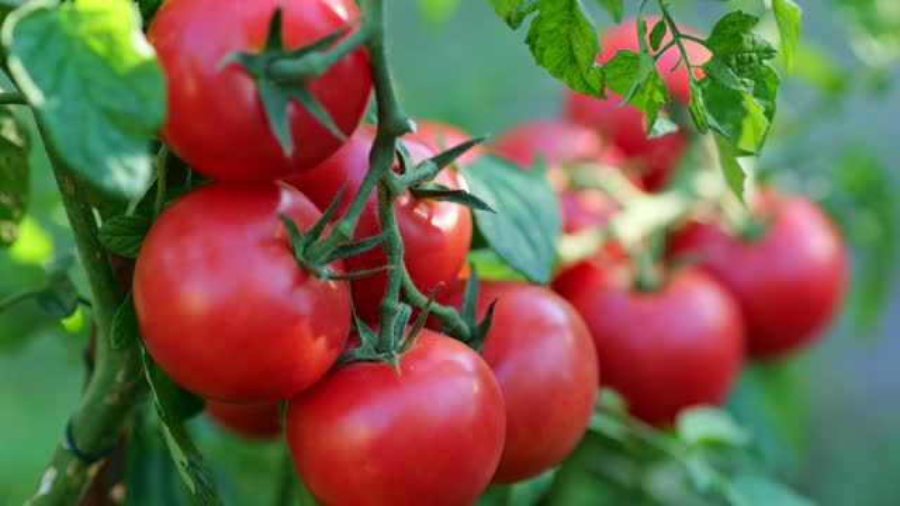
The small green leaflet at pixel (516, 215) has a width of thirty millimetres.
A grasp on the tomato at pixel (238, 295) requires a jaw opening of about sixty-four millimetres.
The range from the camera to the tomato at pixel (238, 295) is five hundred fifty millimetres.
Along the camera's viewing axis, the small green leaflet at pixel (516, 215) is six hundred ninety-five millimetres out.
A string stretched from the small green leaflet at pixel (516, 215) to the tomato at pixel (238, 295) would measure one hundred seventy millimetres.
